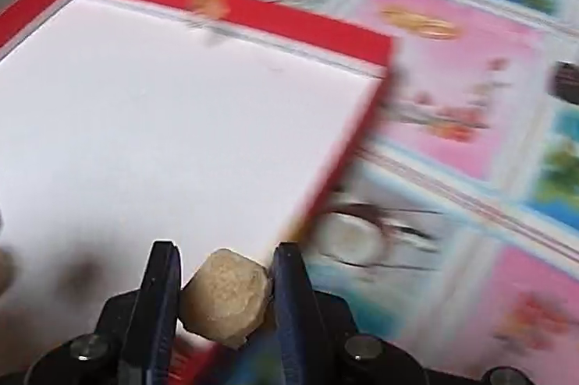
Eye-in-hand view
For a 0.008 m opening, is the pale knobbly fruit near (224,299) narrow enough? no
depth of the pale knobbly fruit near (224,299)
I need it in meters. Reply in plain English. Depth: 0.112 m.
